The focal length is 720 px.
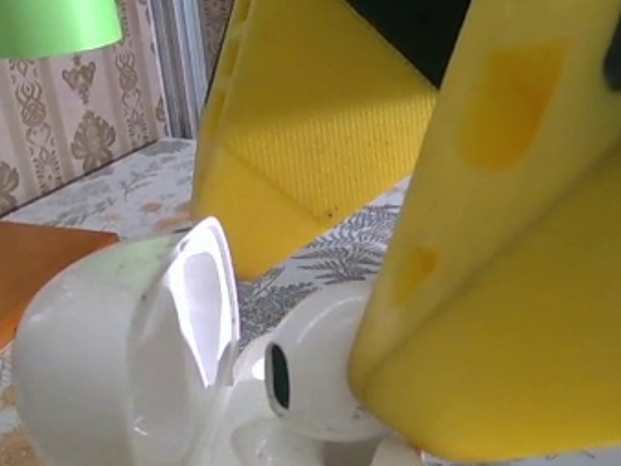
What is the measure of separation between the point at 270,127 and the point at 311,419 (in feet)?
0.272

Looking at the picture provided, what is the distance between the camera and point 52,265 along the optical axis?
1.727 ft

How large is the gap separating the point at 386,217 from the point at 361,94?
1.524 ft

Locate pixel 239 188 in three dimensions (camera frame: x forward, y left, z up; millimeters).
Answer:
(140, 14, 9)

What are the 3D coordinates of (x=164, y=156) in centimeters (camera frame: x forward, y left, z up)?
(79.4, 16.2, 8.4)

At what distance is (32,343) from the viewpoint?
6.1cm

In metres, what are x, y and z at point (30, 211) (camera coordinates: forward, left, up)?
(0.674, 0.265, 0.020)

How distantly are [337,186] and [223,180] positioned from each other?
0.024 meters

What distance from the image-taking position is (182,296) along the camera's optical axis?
71mm

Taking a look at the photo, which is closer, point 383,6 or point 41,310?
point 41,310

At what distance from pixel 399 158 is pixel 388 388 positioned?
9.4cm

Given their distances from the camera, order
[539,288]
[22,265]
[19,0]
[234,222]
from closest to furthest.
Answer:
[539,288], [234,222], [19,0], [22,265]

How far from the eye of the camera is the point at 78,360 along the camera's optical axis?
57 millimetres

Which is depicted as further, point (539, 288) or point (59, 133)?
point (59, 133)

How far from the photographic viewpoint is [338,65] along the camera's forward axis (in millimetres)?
144

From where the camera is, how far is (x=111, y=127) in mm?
802

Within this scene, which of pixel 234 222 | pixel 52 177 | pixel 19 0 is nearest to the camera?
pixel 234 222

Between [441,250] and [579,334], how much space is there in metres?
0.012

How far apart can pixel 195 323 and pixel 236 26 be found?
0.308 feet

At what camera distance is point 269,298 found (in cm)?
49.3

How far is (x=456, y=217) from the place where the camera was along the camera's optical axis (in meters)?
0.057

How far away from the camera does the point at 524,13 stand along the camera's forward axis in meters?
0.056

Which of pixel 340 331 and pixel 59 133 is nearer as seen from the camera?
pixel 340 331
